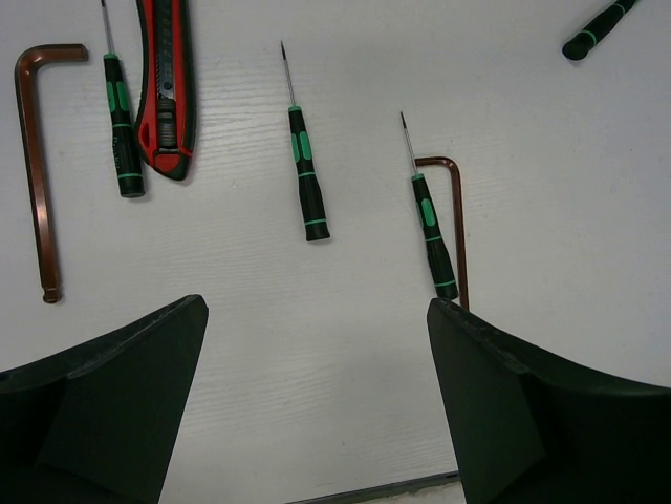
Starting at the green screwdriver at x=124, y=149 and applying the offset to the green-and-black-handled screwdriver at x=436, y=251 twice, on which side of the green-and-black-handled screwdriver at x=436, y=251 do you land, right or left?
right
Suppose the green screwdriver at x=124, y=149 was the goal and the gripper had been traveling to the left as the camera sees it. Has it stopped short or overshot?
stopped short
Which of the hex key at x=55, y=53 or the green-and-black-handled screwdriver at x=436, y=251 could be slid right, as the camera sees it, without getting any closer to the other?
the green-and-black-handled screwdriver
